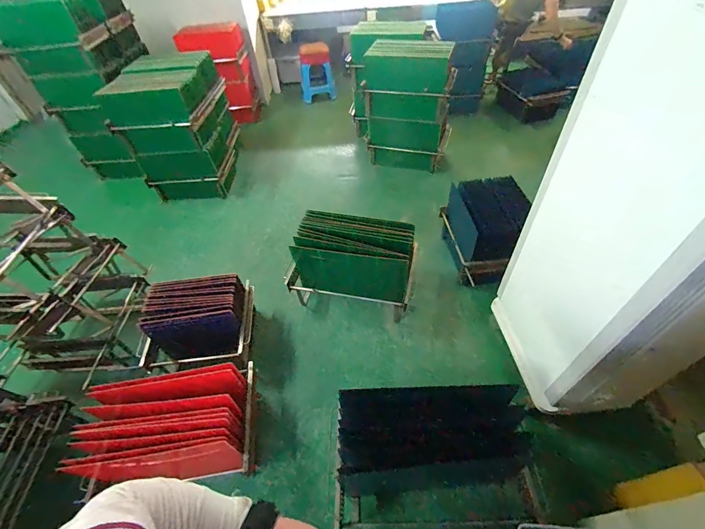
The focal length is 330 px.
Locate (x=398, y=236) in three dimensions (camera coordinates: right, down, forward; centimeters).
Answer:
(25.4, -15.3, 181.5)

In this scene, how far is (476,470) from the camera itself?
4.079 ft

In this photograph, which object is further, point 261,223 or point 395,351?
point 261,223

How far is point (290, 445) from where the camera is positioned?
4.857 feet

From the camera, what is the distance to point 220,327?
1.664 m

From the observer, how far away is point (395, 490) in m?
1.305

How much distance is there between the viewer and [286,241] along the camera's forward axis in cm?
242.1

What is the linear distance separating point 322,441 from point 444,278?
1159mm

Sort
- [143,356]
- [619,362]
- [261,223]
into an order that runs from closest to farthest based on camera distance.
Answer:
[619,362] < [143,356] < [261,223]

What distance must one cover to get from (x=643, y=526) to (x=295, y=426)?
122.1cm

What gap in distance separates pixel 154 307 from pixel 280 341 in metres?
0.660

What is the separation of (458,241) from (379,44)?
1581 millimetres

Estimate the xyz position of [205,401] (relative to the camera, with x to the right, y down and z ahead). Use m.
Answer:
(-0.564, 0.523, 1.268)

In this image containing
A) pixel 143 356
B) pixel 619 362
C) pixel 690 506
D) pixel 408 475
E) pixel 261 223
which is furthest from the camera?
pixel 261 223

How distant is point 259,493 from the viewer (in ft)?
4.442

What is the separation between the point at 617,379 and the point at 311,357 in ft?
4.715

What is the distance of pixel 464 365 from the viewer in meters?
1.694

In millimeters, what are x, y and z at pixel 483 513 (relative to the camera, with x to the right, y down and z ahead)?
(469, 890, 1187)

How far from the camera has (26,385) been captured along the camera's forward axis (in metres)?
1.688

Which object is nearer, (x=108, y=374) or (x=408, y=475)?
(x=408, y=475)

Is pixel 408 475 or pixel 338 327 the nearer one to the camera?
pixel 408 475

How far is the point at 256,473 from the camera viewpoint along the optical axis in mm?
1413

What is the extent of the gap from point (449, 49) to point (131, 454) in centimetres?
287.8
